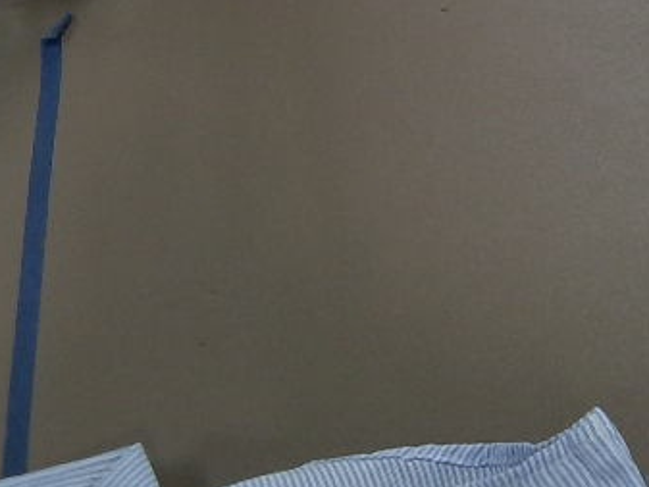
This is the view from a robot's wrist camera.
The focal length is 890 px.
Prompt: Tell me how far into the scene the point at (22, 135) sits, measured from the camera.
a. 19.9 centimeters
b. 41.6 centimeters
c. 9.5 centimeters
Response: b

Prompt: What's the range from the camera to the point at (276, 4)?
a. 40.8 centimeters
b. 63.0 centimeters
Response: a

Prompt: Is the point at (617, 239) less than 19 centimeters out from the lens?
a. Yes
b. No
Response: b

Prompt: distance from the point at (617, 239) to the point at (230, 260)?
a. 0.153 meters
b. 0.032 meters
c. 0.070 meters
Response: a

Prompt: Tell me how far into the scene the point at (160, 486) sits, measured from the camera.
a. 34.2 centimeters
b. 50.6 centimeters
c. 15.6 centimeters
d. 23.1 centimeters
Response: a

